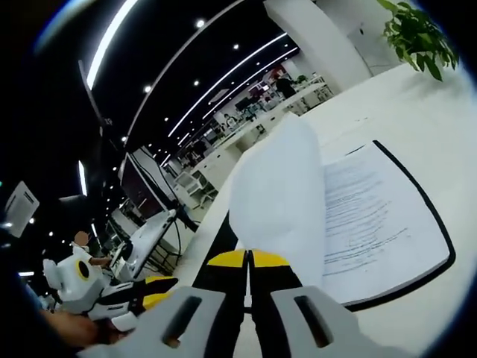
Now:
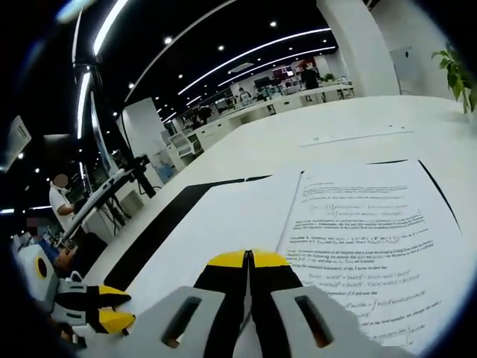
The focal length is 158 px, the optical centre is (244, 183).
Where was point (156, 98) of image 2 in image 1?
[149, 145]
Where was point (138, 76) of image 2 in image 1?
[128, 128]
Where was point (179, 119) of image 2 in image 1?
[174, 160]
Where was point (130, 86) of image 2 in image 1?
[123, 139]
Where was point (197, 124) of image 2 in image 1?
[193, 160]
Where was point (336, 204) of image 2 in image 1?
[328, 185]
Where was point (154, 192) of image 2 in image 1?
[196, 226]
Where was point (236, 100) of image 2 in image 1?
[224, 127]
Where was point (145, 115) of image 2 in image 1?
[144, 163]
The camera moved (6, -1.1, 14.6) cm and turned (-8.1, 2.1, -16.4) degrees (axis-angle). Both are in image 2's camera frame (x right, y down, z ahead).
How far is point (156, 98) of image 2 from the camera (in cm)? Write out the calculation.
Match in image 1: (149, 145)
Lens distortion: too large to triangulate
Depth by eye ≈ 421.4 cm
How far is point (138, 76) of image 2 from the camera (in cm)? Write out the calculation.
Match in image 1: (128, 128)
Lens distortion: too large to triangulate
Depth by eye ≈ 238.5 cm
